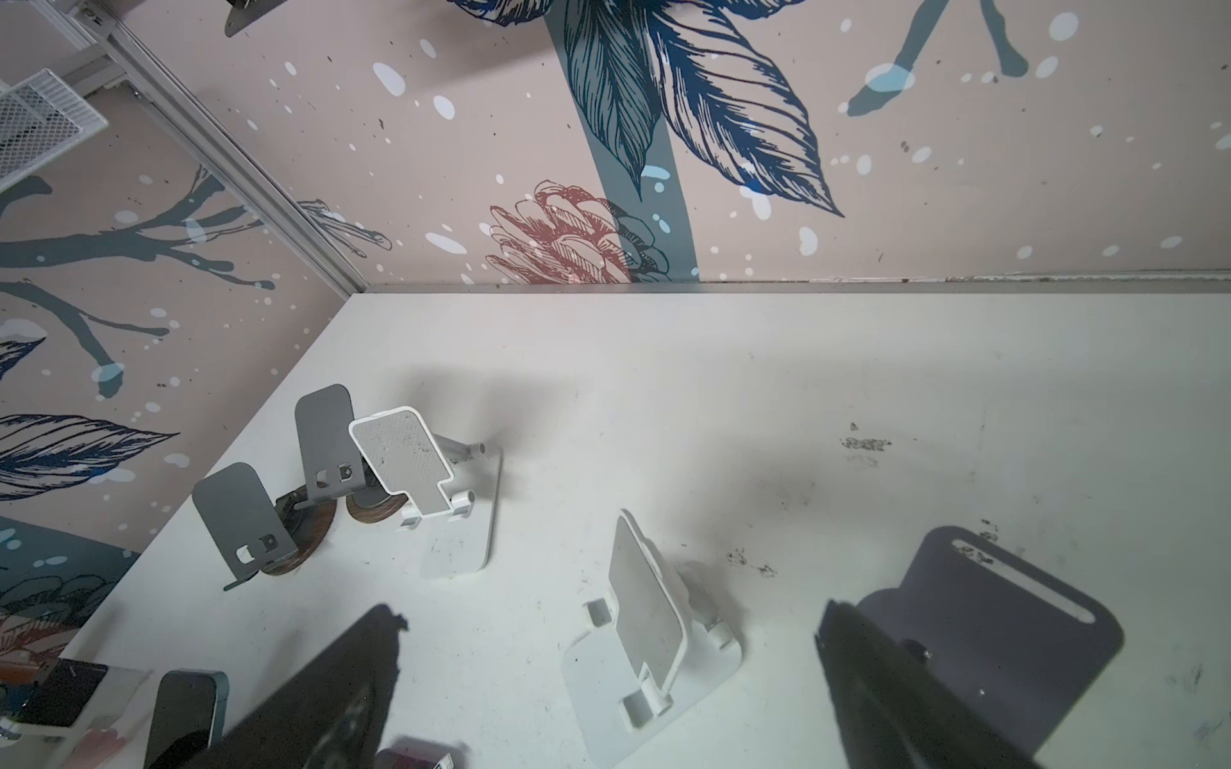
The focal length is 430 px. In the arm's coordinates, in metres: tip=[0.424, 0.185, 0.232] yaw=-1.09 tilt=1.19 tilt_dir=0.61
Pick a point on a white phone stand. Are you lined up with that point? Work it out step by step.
White phone stand: pixel (446, 473)
Where the gripper would land if lowered vertically: (727, 721)
Error right in the image ≈ -0.192 m
Error up in the image ≈ 0.149 m
Image right, in the arm's axes = (cos(yaw), sin(yaw)) = (cos(-1.09), sin(-1.09)) = (0.462, -0.887)
Image up, in the arm's axes = (-sin(yaw), cos(yaw)) = (0.887, 0.462)
Move = error right × image right + error up × image up = -0.192 × (0.462, -0.887) + 0.149 × (0.887, 0.462) = (0.043, 0.239) m
New position = tip + move = (0.424, 0.185) + (0.043, 0.239) = (0.467, 0.424) m
Distance to move = √(0.043² + 0.239²) = 0.243 m
Lined up (within 0.02 m)? 0.243 ≥ 0.02, so no
